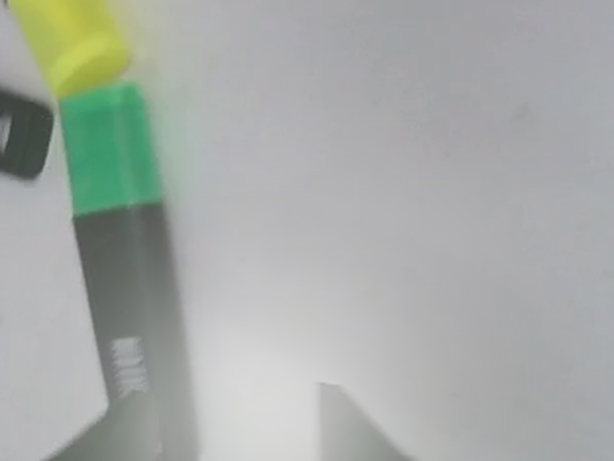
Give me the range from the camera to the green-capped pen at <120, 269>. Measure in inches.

7.9 inches.

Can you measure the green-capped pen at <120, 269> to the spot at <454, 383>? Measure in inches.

I'd say 3.5 inches.

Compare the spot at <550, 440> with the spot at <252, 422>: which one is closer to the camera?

That's the spot at <550, 440>.

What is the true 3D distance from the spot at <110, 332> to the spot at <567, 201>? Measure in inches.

Somewhere around 4.6 inches.

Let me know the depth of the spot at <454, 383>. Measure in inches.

About 7.2 inches from the camera.

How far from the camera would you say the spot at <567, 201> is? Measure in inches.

Close to 6.9 inches.

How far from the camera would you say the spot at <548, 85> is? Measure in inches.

I'd say 7.0 inches.

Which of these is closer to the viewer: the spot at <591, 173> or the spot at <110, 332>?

The spot at <591, 173> is closest.

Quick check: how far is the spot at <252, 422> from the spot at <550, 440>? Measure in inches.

It comes to 3.0 inches.

